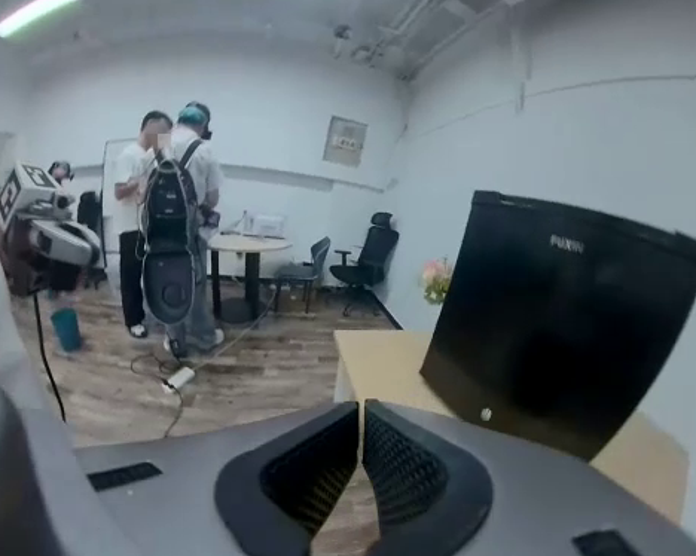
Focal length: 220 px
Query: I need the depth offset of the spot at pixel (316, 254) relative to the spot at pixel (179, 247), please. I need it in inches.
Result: 47.0 in
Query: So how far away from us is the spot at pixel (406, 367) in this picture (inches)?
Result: 23.5 in
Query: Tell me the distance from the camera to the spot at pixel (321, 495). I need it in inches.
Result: 2.8 in
